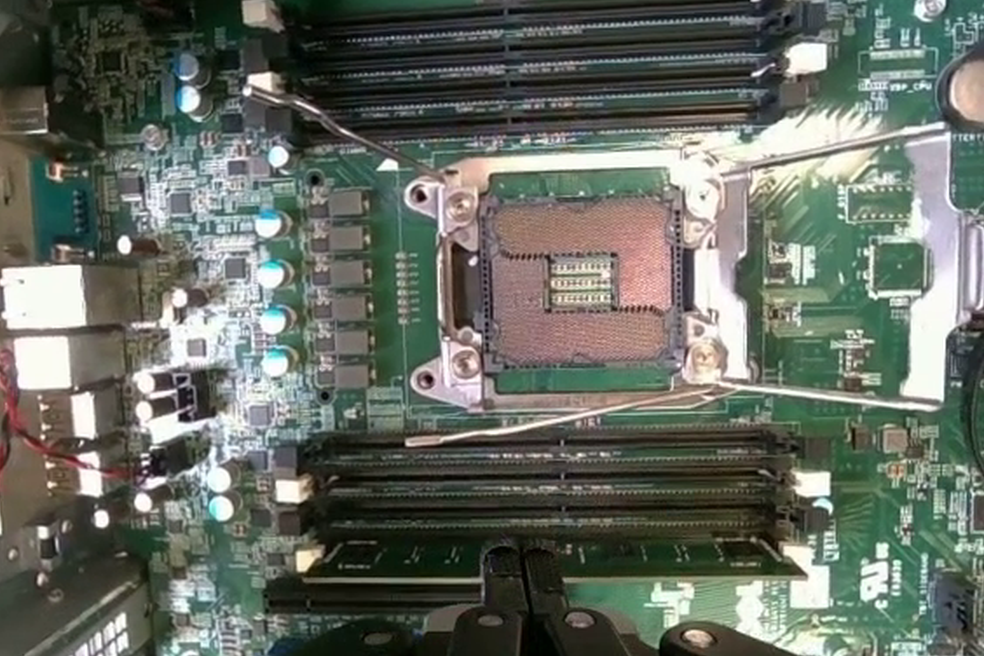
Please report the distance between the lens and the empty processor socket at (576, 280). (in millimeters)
204 mm

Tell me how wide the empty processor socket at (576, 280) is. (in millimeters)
57 mm

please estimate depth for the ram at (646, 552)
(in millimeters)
193 mm

